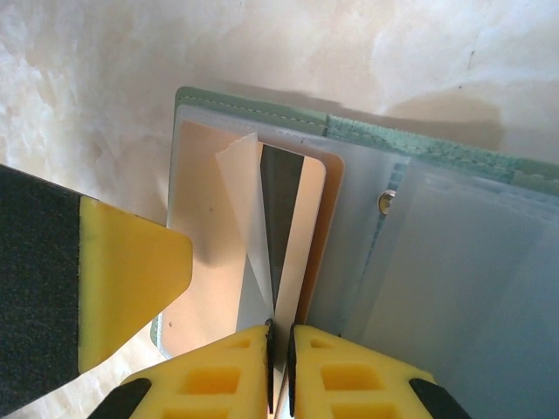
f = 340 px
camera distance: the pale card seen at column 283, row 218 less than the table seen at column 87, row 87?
yes
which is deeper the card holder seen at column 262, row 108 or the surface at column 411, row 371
The card holder seen at column 262, row 108 is further away.
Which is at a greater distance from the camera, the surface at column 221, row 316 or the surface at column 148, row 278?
The more distant is the surface at column 221, row 316.
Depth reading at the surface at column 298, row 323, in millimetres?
Looks like 97 mm.
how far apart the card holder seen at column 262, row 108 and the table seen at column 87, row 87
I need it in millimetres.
That's roughly 113 mm.
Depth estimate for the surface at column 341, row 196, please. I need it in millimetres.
92 mm.
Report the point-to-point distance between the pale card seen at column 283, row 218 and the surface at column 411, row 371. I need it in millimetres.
Looks like 45 mm.
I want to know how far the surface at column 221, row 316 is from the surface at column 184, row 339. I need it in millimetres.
Roughly 22 mm in a straight line.
